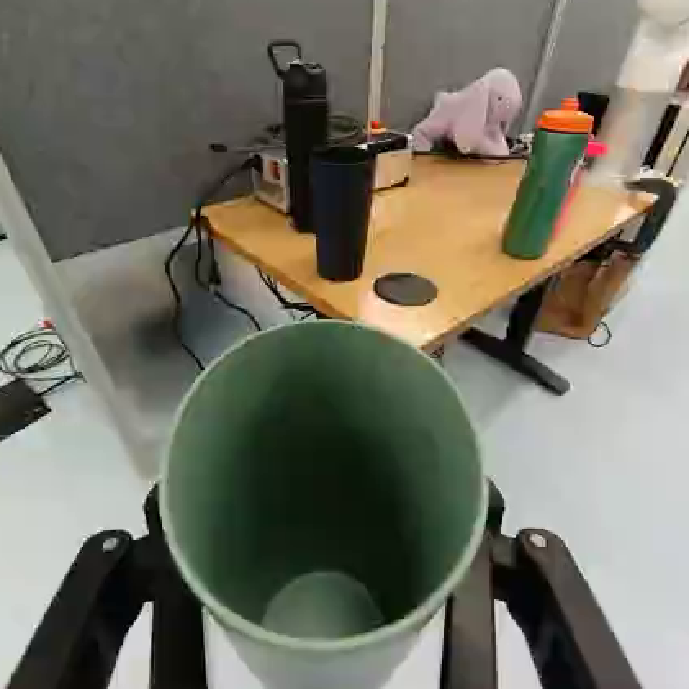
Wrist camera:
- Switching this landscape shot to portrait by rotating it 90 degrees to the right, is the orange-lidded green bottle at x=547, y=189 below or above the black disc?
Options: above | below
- below
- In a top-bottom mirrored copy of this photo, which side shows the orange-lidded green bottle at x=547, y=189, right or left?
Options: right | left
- right
